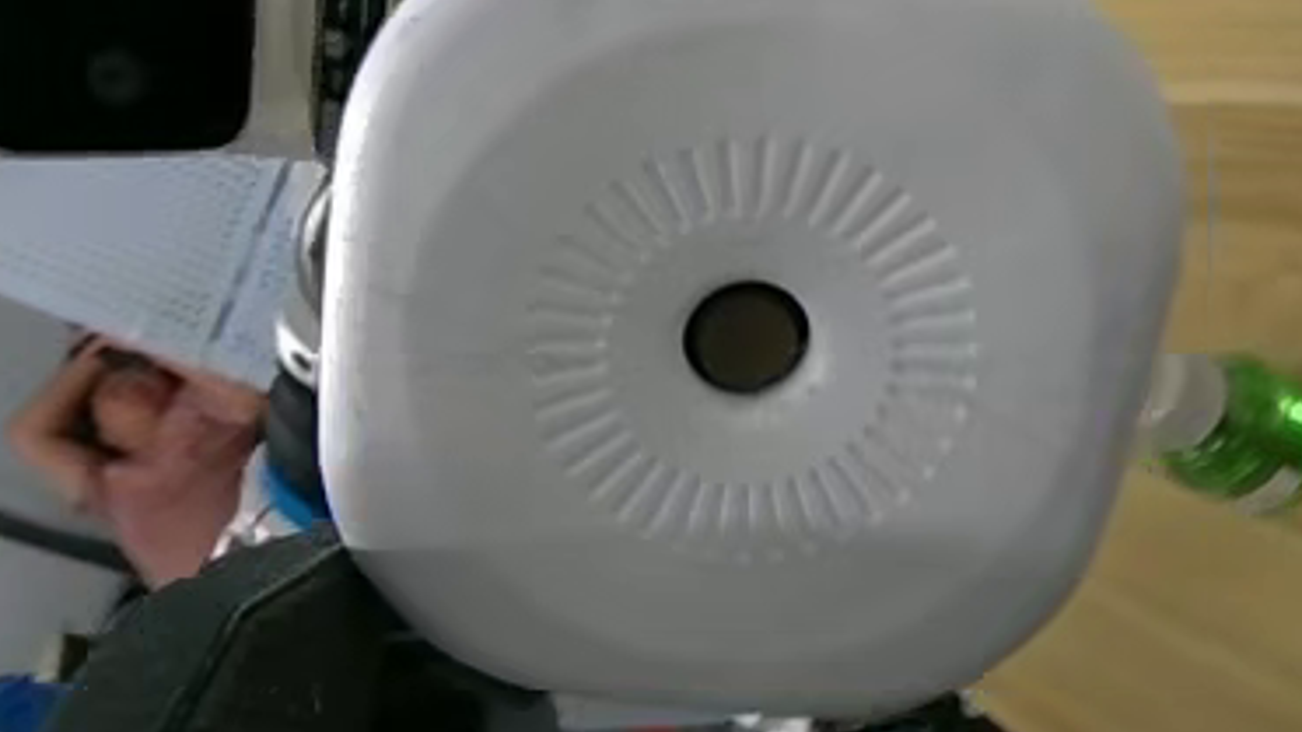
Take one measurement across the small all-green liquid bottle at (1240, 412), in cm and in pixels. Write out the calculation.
Physical size ~ 4.1 cm
Endpoints: (1209, 492), (1261, 362)
Size in pixels = sqrt((1261 - 1209)**2 + (492 - 362)**2) = 140 px
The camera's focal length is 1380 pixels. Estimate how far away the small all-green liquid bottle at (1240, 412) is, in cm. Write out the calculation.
Distance from the camera = focal length * physical size / size in pixels = 1380 * 4.1 / 140 = 40.4 cm
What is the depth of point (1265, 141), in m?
0.473
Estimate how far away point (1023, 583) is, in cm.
9.0
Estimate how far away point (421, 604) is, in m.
0.089
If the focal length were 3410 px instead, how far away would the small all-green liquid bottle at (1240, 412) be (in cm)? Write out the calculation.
Distance from the camera = focal length * physical size / size in pixels = 3410 * 4.1 / 140 = 99.9 cm
